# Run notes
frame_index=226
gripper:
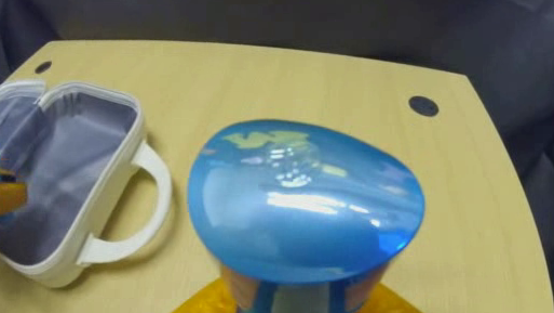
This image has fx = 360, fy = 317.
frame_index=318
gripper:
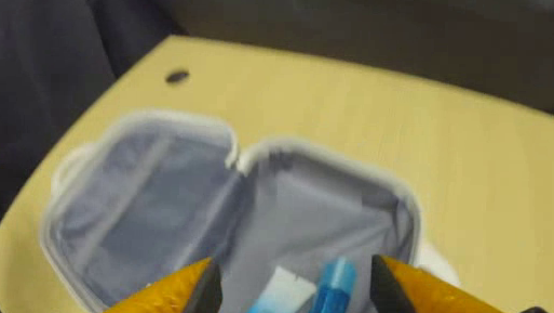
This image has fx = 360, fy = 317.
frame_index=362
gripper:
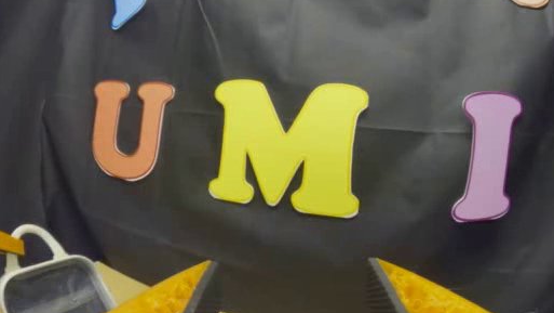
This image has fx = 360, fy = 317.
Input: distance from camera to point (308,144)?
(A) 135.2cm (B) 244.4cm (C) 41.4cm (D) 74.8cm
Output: D
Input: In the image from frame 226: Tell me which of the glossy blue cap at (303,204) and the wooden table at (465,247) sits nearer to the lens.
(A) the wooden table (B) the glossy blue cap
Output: B
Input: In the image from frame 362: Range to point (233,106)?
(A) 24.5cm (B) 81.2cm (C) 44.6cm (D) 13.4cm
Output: B
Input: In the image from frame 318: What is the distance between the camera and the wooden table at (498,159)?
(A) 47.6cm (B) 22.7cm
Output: A
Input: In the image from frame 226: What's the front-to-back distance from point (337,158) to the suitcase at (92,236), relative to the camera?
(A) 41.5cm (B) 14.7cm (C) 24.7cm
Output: C
